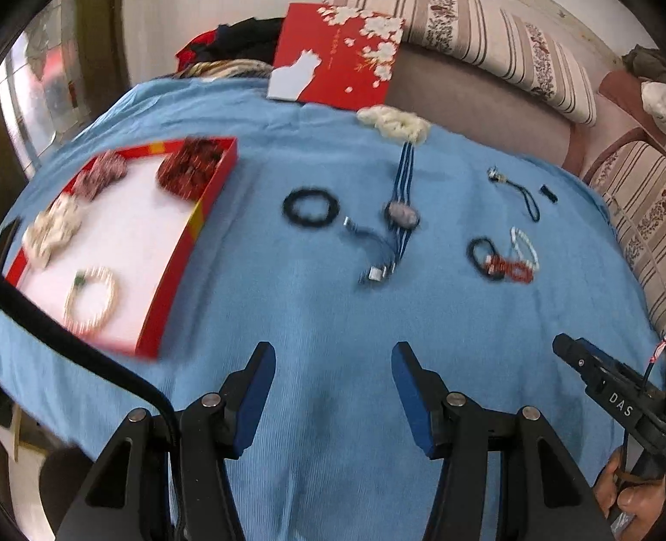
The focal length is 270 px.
Is distance camera to the spot at pixel x=421, y=477 smaller than 24 centimetres?
a: No
b: Yes
Answer: b
Could you estimate how far the red lid at x=337, y=55 is from the camera?
a: 24.0 centimetres
b: 38.6 centimetres
c: 14.9 centimetres
d: 62.0 centimetres
Answer: b
Along the viewing direction, how far away is the red tray at x=188, y=254?
a: 9.8 centimetres
b: 20.2 centimetres
Answer: b
Give an estimate of the distance between the spot at pixel x=421, y=477 and the blue cloth at x=319, y=318.
a: 4.0 centimetres
b: 13.7 centimetres
c: 7.4 centimetres
d: 25.2 centimetres
Answer: b
